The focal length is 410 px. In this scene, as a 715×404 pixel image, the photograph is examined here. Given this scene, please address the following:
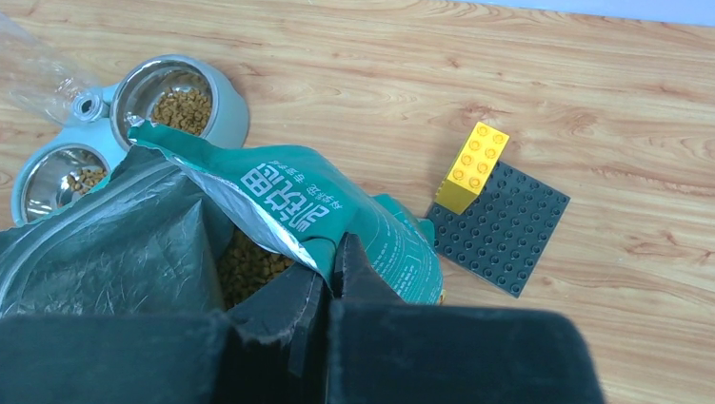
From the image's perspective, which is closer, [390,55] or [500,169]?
[500,169]

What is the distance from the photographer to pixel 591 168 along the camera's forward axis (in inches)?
18.54

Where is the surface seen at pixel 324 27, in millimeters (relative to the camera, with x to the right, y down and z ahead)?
(-44, -232, 533)

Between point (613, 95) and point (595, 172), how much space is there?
9.9cm

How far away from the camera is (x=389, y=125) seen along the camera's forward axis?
0.500 m

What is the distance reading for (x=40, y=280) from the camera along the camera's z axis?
14.0cm

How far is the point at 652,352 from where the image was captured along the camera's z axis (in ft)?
1.410

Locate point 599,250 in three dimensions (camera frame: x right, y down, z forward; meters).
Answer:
(0.265, 0.053, 0.453)

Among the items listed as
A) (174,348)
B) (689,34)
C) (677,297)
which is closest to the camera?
(174,348)

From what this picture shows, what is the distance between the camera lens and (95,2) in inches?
22.46

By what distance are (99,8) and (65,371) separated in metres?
0.703

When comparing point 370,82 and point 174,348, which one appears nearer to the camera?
point 174,348

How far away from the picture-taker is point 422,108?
50.1 centimetres

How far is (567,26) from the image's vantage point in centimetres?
50.6

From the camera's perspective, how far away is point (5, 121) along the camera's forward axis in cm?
54.4

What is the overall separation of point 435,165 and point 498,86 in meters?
0.127

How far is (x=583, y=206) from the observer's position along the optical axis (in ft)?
1.520

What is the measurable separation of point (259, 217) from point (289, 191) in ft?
0.059

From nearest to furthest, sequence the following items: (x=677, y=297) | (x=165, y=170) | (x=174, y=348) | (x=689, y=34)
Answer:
(x=174, y=348)
(x=165, y=170)
(x=677, y=297)
(x=689, y=34)

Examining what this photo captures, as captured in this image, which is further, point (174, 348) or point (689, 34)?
point (689, 34)

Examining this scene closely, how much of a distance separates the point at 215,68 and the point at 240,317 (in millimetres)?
484

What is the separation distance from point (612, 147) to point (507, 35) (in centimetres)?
18.4

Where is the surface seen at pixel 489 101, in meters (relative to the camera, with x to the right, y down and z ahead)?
(0.160, -0.123, 0.496)
